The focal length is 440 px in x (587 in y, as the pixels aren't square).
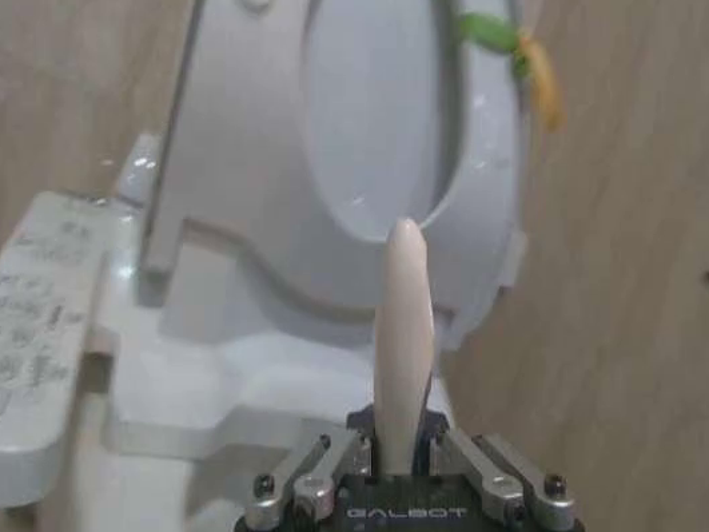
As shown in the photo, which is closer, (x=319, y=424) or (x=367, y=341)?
(x=319, y=424)

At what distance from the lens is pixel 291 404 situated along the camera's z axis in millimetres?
443

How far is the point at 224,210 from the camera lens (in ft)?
1.292

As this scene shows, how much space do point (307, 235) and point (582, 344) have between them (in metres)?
0.532

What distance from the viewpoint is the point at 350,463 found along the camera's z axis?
5.60 inches

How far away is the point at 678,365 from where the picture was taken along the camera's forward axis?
1.908 feet

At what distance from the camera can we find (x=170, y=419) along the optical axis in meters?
0.373

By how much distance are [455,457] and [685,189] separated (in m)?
0.673

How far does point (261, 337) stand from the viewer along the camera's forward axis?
45.4 centimetres

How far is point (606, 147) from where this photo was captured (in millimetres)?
728

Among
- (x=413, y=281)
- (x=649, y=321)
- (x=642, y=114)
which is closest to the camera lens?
(x=413, y=281)

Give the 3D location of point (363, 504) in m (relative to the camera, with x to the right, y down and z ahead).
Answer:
(0.003, 0.050, 0.119)

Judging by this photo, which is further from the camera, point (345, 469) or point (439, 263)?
point (439, 263)

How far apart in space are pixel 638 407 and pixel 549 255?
252mm

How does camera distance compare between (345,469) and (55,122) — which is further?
(55,122)

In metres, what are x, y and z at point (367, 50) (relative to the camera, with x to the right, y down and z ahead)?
(0.016, -0.181, 0.495)

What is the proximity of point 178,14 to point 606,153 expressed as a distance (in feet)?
2.322

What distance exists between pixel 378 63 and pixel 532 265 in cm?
48.0

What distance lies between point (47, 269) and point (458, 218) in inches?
14.90

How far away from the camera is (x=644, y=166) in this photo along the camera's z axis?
0.671 m

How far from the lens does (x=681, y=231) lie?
61.1 cm

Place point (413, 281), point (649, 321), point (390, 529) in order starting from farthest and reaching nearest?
point (649, 321) → point (413, 281) → point (390, 529)

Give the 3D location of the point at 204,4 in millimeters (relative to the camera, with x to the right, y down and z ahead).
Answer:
(-115, -151, 348)
